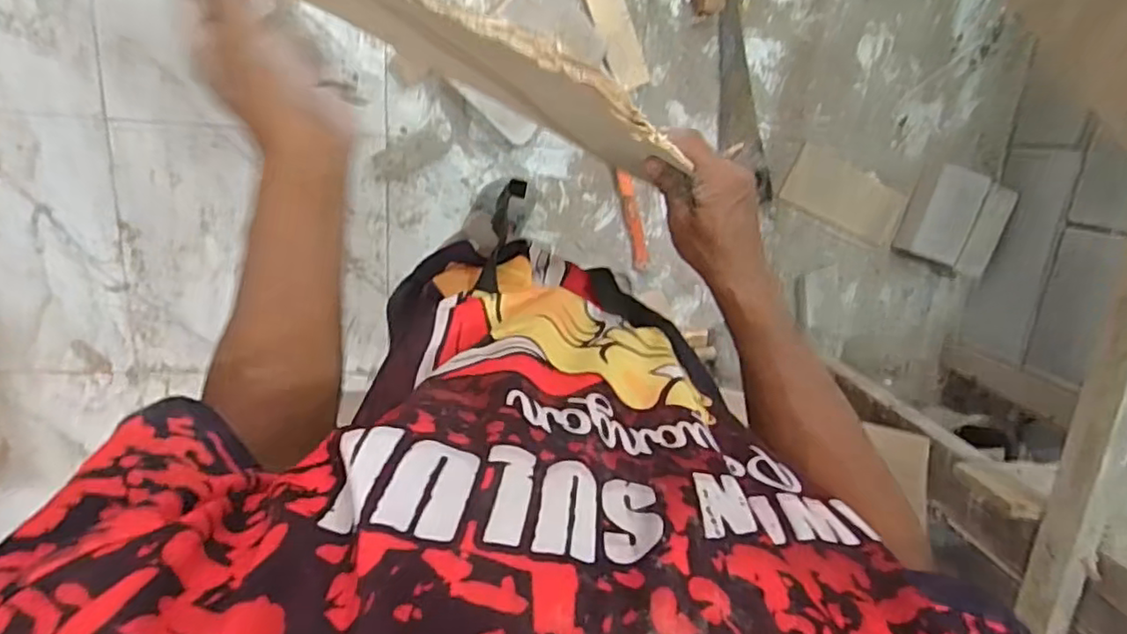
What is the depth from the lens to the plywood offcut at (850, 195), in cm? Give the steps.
Opposite edges: (791, 168), (898, 223)
Real size across the line of sight ~ 26.4 cm
Apparent size = sqrt((898 - 791)**2 + (223 - 168)**2) = 120 px
Focal length ~ 650 px
Distance = focal length * real size / apparent size = 650 * 26.4 / 120 = 143.0 cm
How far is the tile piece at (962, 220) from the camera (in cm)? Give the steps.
Opposite edges: (975, 171), (936, 263)
Real size across the line of sight ~ 22.0 cm
Apparent size = sqrt((975 - 936)**2 + (263 - 171)**2) = 100 px
Distance = focal length * real size / apparent size = 650 * 22.0 / 100 = 143.0 cm
